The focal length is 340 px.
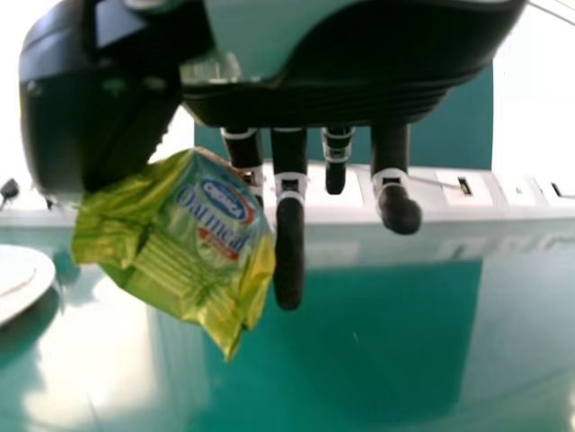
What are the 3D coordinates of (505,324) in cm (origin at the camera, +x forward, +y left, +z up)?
(20.9, -14.0, -7.6)

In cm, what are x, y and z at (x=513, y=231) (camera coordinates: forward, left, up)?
(49.3, -33.5, -2.4)

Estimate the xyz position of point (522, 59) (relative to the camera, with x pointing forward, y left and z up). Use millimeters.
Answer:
(655, -509, 373)

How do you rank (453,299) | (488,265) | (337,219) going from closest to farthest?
1. (453,299)
2. (488,265)
3. (337,219)

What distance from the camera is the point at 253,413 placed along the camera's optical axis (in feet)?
0.45

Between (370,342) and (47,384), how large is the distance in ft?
0.61

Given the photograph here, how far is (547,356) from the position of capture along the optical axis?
0.549 feet

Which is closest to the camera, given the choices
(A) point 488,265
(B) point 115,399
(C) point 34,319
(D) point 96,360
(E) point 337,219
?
(B) point 115,399

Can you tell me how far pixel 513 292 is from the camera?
26.3cm

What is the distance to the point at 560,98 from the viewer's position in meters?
0.67

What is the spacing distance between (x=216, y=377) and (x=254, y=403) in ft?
0.09

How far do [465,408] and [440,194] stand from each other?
0.52 metres

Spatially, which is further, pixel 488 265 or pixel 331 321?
pixel 488 265

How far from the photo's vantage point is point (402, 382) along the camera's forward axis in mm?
157

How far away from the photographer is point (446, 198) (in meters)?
0.60

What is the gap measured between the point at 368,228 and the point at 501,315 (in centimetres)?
31.4

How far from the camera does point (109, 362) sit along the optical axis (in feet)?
0.53

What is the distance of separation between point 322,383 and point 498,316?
14.9cm

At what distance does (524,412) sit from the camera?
0.417 ft

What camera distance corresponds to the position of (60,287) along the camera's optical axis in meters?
0.25

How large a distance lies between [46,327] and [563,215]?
874 millimetres

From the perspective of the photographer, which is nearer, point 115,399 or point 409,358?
point 115,399

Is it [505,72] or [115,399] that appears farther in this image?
[505,72]
